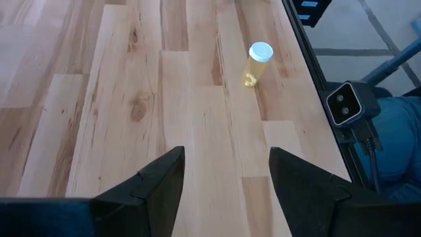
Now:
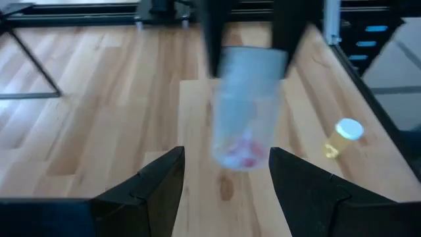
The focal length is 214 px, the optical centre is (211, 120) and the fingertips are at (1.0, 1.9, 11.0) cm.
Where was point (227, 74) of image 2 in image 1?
out of view
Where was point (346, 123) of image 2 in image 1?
[258, 46]
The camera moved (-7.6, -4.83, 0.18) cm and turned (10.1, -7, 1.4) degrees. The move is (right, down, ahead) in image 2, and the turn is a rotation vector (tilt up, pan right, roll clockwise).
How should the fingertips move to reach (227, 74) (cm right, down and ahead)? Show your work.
Match in image 1: out of view, so can't triangulate
Depth ≈ 11.0 cm
Right of the camera = (x - centre x) × depth / focal length = (227 - 211) × 11.0 / 214 = 0.8 cm
Down from the camera = (y - centre y) × depth / focal length = (74 - 120) × 11.0 / 214 = -2.4 cm
From the fingertips = (right, down, depth) - fingertips = (0.8, -2.4, 11.0) - (1.0, 1.9, 11.0) = (-0.2, -4.3, 0.0) cm
Between the fingers? no
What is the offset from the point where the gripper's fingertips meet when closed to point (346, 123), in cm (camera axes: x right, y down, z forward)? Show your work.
Match in image 1: (258, 46)
Lens distortion: small
Corrected for the turn = (258, 46) rotated by (-10.1, 7, -1.4) degrees = (282, 83)
Parallax in x = 282 - 346 = -64 px
Pixels from centre = 282 - 211 = 71 px
Depth = (focal length × move right - pixels from centre × move ahead) / parallax = (214 × (-7.6) - 71 × 0.18) / (-64) = (-1626.4 - 12.78) / (-64) = -1639.18 / (-64) = 25.6 cm
Right of the camera ≈ 16.3 cm
Down from the camera ≈ 0.4 cm
From the fingertips = (right, down, depth) - fingertips = (16.3, 0.4, 25.6) - (1.0, 1.9, 11.0) = (15.3, -1.5, 14.6) cm
Between the fingers? no
